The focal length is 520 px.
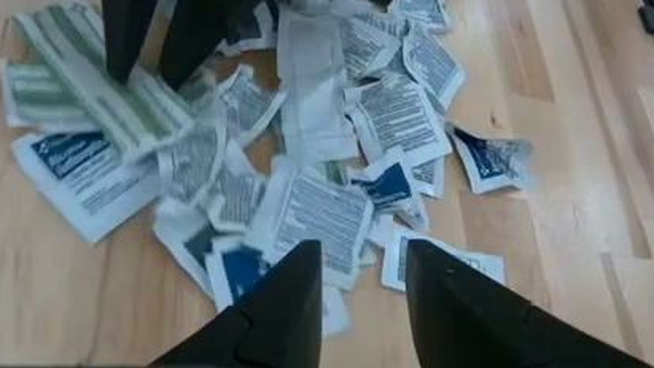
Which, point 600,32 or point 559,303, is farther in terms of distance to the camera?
point 600,32

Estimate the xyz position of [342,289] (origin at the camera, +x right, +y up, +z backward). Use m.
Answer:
(0.007, -0.044, -0.217)

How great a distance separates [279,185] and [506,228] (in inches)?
5.03

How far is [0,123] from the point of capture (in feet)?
0.637

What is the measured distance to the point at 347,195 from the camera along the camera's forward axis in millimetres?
232

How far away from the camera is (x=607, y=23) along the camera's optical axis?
1.330 ft

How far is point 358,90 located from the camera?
0.850ft

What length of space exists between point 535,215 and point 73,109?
0.234m

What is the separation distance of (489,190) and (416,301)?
193mm

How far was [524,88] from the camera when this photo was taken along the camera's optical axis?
328 mm

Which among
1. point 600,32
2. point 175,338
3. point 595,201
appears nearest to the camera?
point 175,338

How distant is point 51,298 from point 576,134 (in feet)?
1.000

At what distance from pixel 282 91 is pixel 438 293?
173mm

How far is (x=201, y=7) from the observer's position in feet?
0.688

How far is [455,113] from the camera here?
11.55 inches

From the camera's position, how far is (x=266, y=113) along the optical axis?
234 mm

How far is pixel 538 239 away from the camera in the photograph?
0.907ft

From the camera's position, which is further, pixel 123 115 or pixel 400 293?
pixel 400 293

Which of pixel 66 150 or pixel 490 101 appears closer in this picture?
pixel 66 150

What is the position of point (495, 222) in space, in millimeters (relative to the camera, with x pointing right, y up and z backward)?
(88, -20, -270)

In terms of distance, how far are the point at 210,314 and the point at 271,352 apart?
5.57 inches

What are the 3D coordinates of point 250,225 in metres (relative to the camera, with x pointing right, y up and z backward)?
(-0.031, -0.017, -0.209)

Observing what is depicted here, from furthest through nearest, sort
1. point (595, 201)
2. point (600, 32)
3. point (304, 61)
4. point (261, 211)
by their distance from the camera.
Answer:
point (600, 32) > point (595, 201) > point (304, 61) > point (261, 211)
